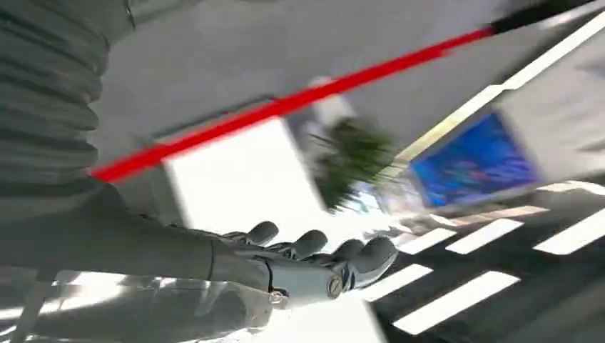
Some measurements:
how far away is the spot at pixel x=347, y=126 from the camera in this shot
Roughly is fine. Roughly 102 inches.
